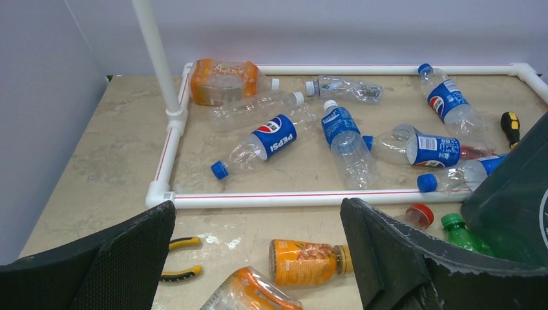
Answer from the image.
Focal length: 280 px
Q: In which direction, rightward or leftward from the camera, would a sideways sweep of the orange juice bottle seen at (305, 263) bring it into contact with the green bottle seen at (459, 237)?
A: rightward
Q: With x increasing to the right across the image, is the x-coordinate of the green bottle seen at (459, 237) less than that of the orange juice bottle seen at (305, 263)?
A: no
